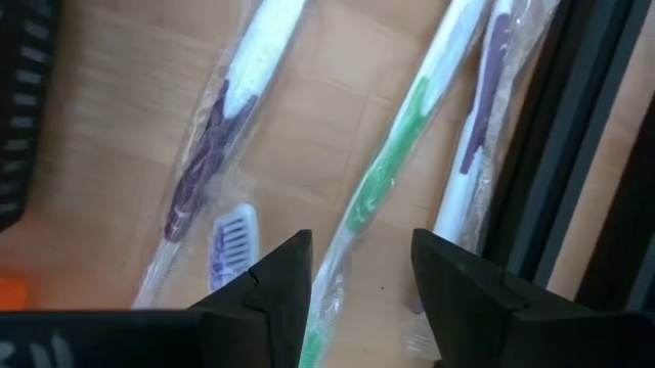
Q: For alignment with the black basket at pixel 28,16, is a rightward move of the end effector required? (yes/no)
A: No
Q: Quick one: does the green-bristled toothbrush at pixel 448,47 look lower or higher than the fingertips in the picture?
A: Higher
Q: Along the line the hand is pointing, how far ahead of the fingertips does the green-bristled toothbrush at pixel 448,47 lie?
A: 3.4 centimetres
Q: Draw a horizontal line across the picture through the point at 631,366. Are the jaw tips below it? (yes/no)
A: No
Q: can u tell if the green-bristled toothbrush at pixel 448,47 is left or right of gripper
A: Right
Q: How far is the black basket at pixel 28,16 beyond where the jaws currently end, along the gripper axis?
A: 0.5 centimetres
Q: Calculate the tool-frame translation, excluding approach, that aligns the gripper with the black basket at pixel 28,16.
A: Left by 9.4 centimetres, up by 6.7 centimetres
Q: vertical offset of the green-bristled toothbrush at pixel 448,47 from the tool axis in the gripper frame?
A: Up by 6.1 centimetres
